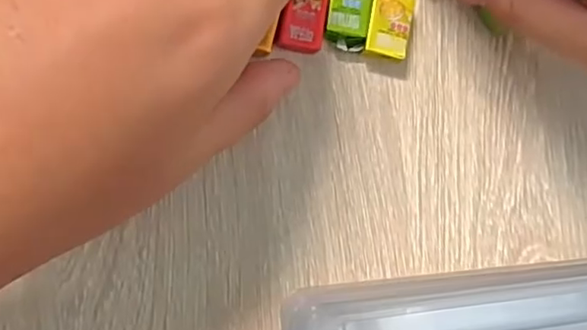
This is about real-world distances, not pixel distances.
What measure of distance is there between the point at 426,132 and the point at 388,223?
40mm

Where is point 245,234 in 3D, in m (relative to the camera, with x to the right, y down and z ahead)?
(-0.018, 0.026, 0.227)

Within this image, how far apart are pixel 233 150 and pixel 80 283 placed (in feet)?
0.24

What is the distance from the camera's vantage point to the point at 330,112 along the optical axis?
0.766ft

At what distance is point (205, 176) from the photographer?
0.741 ft

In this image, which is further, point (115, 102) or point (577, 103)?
point (577, 103)

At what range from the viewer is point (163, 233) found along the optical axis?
0.22m

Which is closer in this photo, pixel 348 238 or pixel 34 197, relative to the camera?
pixel 34 197

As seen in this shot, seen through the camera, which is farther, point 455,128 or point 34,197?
point 455,128

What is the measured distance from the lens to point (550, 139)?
0.25 metres

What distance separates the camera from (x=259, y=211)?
0.23 meters

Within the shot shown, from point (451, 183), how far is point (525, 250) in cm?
4.1

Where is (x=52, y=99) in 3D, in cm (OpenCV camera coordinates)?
(-5.5, -1.5, 13.7)

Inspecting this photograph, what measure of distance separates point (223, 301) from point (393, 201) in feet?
0.25

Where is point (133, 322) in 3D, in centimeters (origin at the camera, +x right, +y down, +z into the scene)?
(-5.8, 5.8, 22.0)

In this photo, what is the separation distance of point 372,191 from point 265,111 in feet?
0.20

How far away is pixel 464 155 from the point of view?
240 mm

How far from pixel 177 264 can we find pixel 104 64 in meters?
0.10

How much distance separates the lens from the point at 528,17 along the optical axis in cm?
20.9

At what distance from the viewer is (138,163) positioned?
0.15 meters

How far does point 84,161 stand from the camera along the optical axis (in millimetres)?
142
